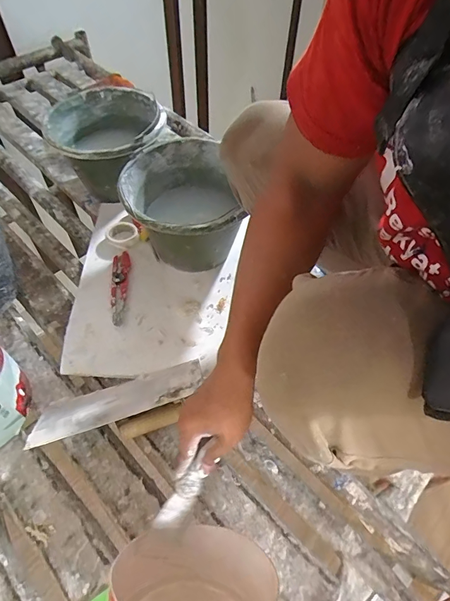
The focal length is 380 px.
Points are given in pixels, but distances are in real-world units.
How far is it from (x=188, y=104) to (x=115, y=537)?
210.6 cm

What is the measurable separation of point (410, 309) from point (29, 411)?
578 millimetres

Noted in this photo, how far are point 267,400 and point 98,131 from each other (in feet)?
2.685

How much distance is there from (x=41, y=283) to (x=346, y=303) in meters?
0.677

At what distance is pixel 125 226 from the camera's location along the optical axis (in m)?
0.797

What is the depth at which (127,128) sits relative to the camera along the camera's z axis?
909 mm

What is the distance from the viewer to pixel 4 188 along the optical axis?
2.918ft

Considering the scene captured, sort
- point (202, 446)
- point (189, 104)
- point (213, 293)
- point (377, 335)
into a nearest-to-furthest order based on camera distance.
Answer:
point (377, 335) < point (202, 446) < point (213, 293) < point (189, 104)

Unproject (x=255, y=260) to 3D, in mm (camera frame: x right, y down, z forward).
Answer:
(34, -44, 426)

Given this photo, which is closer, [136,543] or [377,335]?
[377,335]

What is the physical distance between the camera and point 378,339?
25.2cm

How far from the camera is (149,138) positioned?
743 millimetres

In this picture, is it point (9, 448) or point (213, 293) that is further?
point (213, 293)

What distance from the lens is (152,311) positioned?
705 millimetres

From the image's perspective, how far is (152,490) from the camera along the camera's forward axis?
558mm

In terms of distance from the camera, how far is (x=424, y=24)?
218 millimetres

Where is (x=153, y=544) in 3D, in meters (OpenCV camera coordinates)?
(-0.086, 0.296, 0.461)

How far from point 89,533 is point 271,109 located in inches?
24.10

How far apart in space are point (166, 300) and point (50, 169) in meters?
0.497

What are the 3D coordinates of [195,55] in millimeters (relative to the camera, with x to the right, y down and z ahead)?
(-148, -1230, 1907)

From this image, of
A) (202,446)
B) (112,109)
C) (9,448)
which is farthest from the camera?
(112,109)

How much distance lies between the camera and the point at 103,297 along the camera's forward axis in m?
0.709

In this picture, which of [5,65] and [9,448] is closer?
[9,448]
